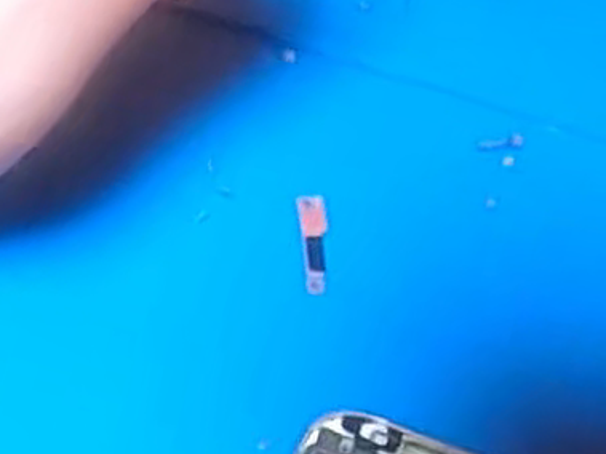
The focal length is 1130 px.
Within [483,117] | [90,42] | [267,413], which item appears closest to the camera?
[90,42]

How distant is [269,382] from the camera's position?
7.57 inches

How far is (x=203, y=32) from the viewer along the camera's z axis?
21.3cm

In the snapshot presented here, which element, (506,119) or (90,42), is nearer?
(90,42)

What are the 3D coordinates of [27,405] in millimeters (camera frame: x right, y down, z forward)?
(-46, 30, 185)

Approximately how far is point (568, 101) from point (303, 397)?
0.257 ft

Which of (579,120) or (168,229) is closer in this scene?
(168,229)

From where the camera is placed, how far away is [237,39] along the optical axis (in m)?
0.215

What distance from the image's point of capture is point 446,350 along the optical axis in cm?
19.9

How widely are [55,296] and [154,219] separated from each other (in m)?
0.022

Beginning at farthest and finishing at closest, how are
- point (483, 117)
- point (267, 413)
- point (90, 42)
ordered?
point (483, 117) > point (267, 413) > point (90, 42)

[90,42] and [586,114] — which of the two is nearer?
[90,42]

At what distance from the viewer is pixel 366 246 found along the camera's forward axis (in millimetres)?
204

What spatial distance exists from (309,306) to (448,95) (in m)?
0.051

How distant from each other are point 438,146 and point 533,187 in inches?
0.73

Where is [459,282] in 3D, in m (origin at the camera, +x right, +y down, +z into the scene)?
(0.027, 0.010, 0.205)

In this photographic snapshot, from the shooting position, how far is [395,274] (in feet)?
0.666

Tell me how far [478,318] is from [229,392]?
0.150ft

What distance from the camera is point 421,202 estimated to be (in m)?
0.210

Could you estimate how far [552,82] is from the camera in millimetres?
223

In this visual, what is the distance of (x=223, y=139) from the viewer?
0.207 metres

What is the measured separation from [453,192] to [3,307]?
8.4 cm

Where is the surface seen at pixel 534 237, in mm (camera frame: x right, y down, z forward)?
(41, 2, 210)
